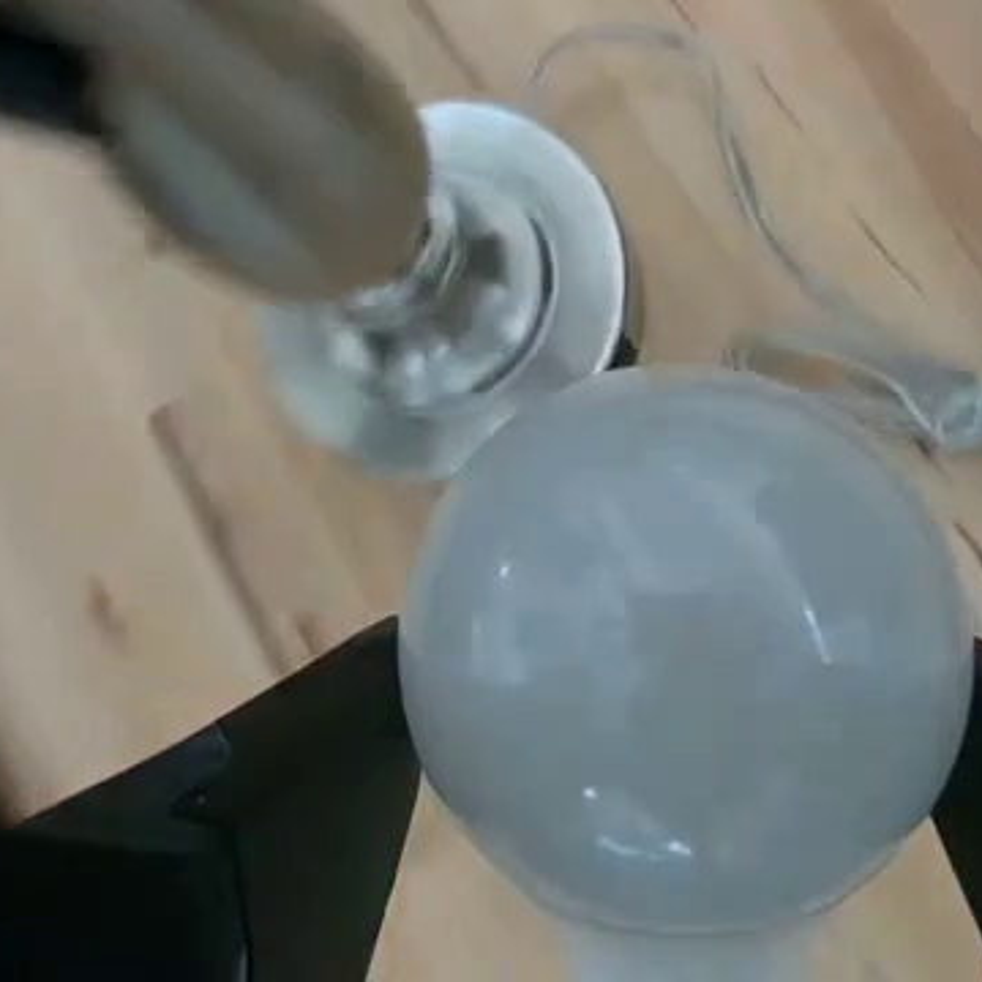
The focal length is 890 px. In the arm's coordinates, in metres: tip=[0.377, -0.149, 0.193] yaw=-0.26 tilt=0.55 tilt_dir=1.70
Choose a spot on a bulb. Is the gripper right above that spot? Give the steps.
Bulb: pixel (686, 666)
Where the gripper would land: (670, 646)
Offset right in the image ≈ 0.005 m
Offset up in the image ≈ -0.001 m
Image right, in the arm's axes = (cos(yaw), sin(yaw)) = (cos(-0.26), sin(-0.26)) = (0.966, -0.257)
Image up, in the arm's axes = (-sin(yaw), cos(yaw)) = (0.257, 0.966)
Move = offset right · image right + offset up · image up = 0.005 · (0.966, -0.257) + (-0.001) · (0.257, 0.966) = (0.005, -0.002) m
Goal = tip + move = (0.377, -0.149) + (0.005, -0.002) = (0.382, -0.151) m
Distance to move = √(0.005² + (-0.002)²) = 0.005 m
Lined up (within 0.02 m)? 0.005 < 0.02, so yes
